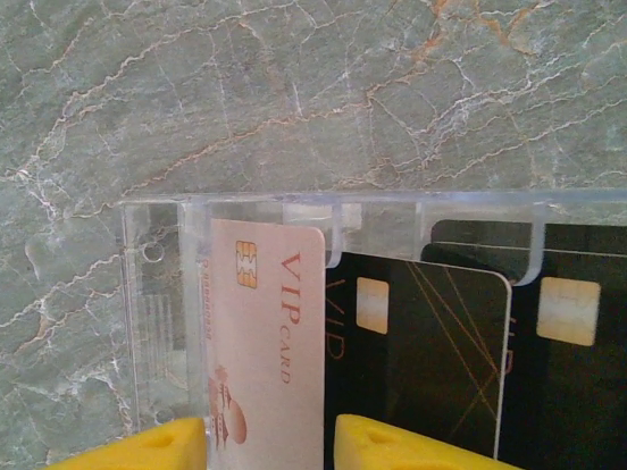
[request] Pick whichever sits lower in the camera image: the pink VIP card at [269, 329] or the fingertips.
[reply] the fingertips
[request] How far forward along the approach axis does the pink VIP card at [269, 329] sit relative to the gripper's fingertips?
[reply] about 18 mm
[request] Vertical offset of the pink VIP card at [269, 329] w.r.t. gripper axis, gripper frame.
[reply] 14 mm up
